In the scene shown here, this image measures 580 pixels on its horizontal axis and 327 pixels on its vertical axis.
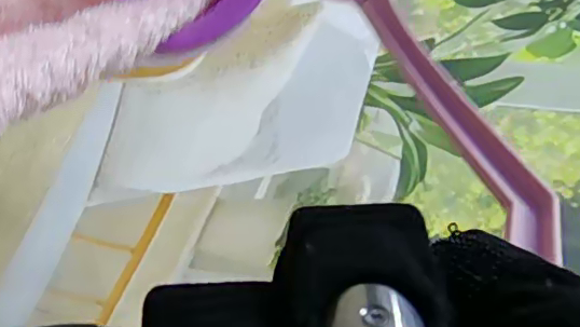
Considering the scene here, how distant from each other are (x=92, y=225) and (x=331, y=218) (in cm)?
45.5

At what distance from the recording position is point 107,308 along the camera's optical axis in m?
0.445

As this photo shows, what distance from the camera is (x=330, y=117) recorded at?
20.25 inches

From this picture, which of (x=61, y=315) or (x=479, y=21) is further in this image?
(x=479, y=21)

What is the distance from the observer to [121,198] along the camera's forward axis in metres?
0.513

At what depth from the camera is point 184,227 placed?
47.9 centimetres

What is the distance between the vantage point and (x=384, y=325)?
7.1cm

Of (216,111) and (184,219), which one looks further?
(216,111)

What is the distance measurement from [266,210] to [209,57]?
193 mm

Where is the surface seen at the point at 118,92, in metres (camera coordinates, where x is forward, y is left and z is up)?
(0.552, 0.163, 0.066)

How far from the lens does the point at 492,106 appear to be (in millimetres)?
493

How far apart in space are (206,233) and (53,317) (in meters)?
0.142

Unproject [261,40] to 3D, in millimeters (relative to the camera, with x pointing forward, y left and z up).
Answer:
(587, 30, 117)

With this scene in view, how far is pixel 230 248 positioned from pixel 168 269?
0.052m

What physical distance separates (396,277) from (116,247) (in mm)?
438

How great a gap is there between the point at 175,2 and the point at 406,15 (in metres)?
0.377

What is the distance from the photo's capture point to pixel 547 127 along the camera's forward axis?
1.542 ft

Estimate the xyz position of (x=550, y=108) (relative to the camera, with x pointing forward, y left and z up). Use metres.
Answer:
(0.481, -0.197, 0.040)

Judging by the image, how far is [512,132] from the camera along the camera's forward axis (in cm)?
47.3

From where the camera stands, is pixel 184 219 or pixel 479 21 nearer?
pixel 184 219

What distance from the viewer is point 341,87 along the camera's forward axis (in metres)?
0.532
